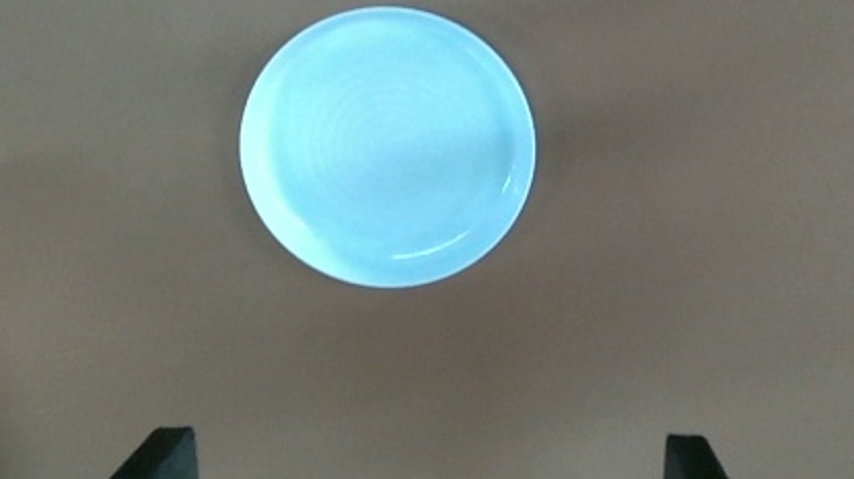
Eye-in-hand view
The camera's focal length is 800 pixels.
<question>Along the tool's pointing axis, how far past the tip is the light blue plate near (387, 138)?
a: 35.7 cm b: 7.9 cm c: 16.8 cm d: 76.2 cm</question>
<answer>a</answer>
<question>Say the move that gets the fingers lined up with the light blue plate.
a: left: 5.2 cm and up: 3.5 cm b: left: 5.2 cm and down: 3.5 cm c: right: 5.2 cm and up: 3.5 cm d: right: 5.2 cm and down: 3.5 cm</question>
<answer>a</answer>
